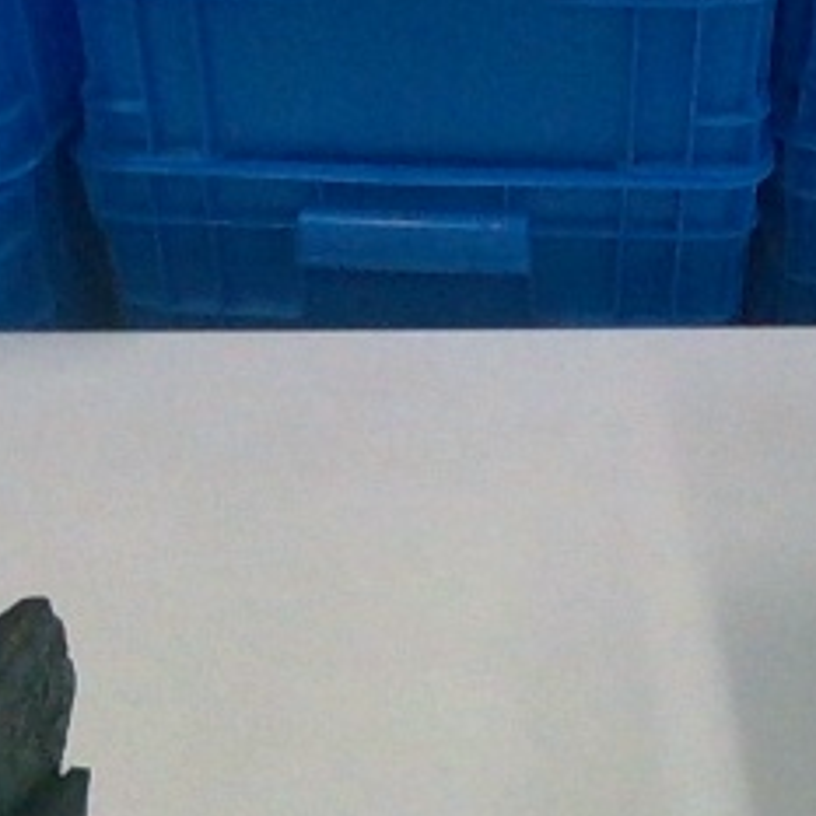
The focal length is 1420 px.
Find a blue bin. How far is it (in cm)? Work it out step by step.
Location: (218, 243)
Opposite edges: (109, 240), (746, 250)
Size in the image = sqrt((746 - 109)^2 + (250 - 240)^2) = 637 px
Real size ≈ 29.4 cm
Depth = focal length * real size / size in the image = 1420 * 29.4 / 637 = 65.5 cm
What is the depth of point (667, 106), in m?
0.61
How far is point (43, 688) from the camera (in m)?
0.10
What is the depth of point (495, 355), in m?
0.59
